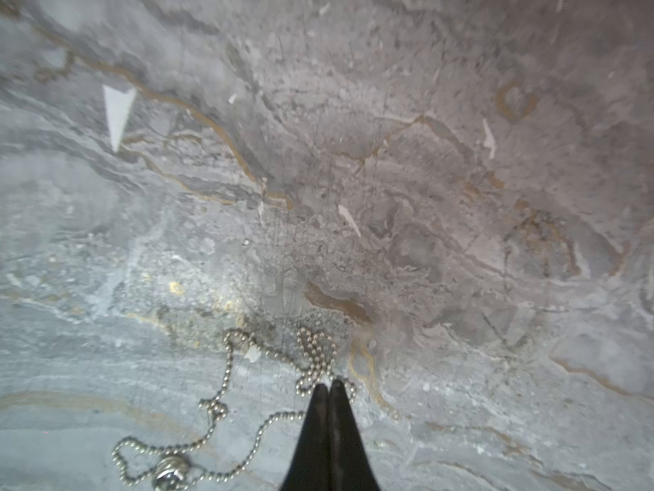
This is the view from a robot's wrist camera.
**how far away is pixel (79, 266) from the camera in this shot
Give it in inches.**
4.1

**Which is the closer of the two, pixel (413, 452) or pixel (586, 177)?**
pixel (586, 177)

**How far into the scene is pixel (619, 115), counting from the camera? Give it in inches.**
3.7

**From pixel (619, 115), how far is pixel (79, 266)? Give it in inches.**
8.0

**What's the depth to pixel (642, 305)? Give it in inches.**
4.5

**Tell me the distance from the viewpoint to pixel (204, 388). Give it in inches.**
4.7

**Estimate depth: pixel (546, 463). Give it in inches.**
5.4

